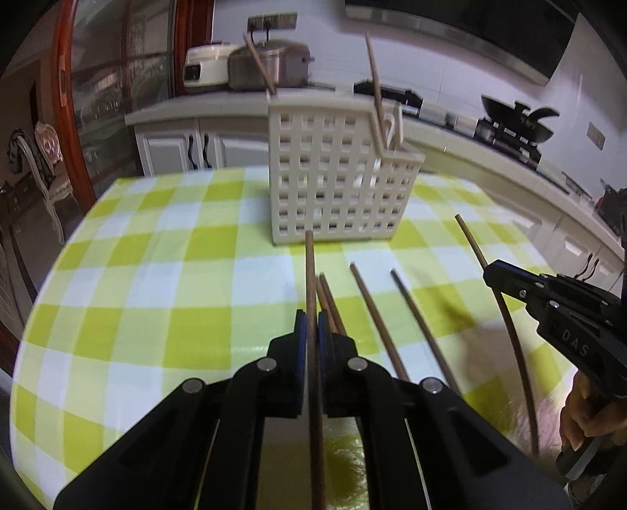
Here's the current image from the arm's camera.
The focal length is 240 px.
The spot at pixel (x=351, y=85) sits 34 in from the camera.
Checking the spot at pixel (x=273, y=161) against the spot at pixel (x=372, y=396), the one with less depth is the spot at pixel (x=372, y=396).
The depth gap between the spot at pixel (x=299, y=133) and the farther spot at pixel (x=319, y=274) is 2 in.
The distance from the camera to the spot at pixel (x=360, y=317) is 8 in.
From the lens, the spot at pixel (x=343, y=212) is about 9 in away.
